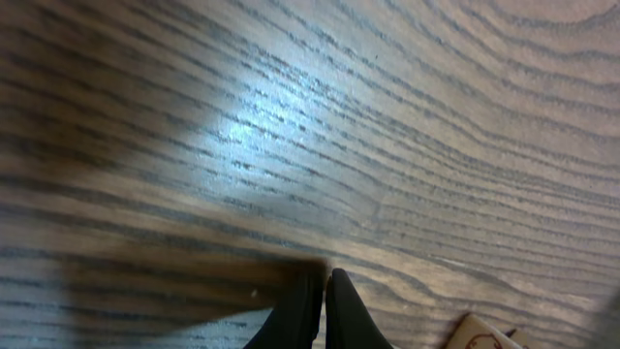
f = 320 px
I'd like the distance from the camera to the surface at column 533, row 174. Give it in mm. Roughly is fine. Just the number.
129
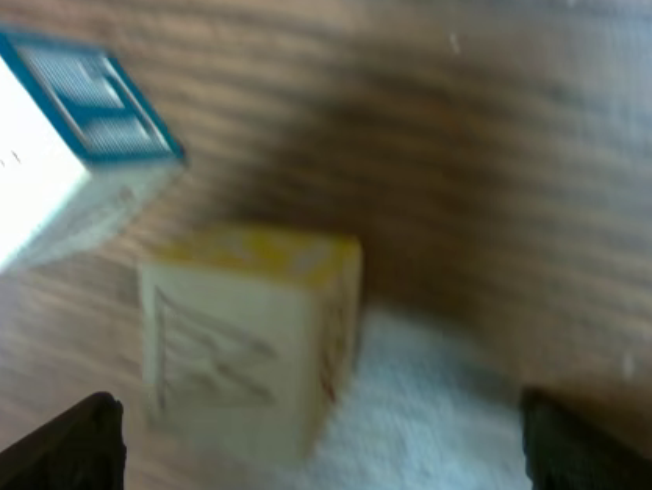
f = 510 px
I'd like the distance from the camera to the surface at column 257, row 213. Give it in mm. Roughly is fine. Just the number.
106
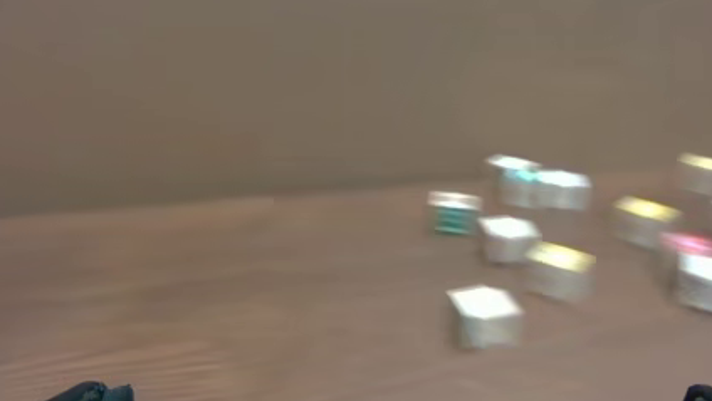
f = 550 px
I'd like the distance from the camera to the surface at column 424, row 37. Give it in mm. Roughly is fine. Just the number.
577
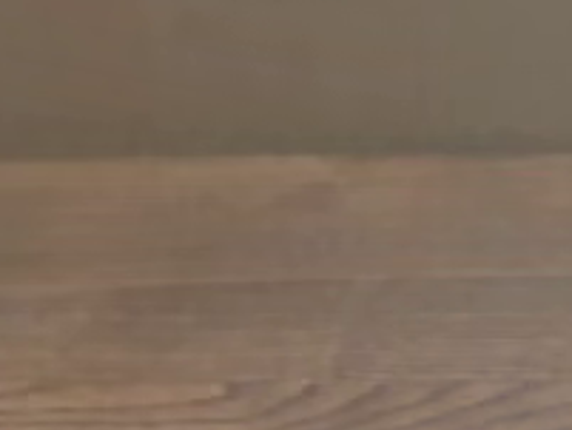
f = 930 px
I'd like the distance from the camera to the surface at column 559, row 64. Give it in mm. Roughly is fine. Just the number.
588
